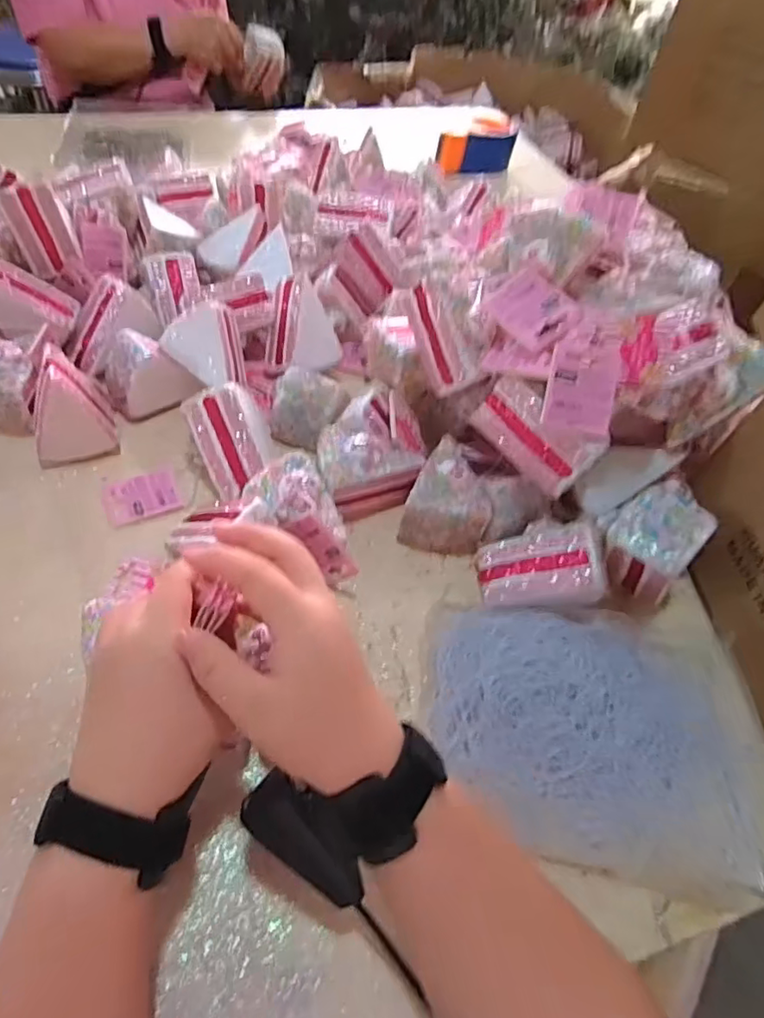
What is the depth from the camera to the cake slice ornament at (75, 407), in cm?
48.2
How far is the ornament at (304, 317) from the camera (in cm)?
56.2
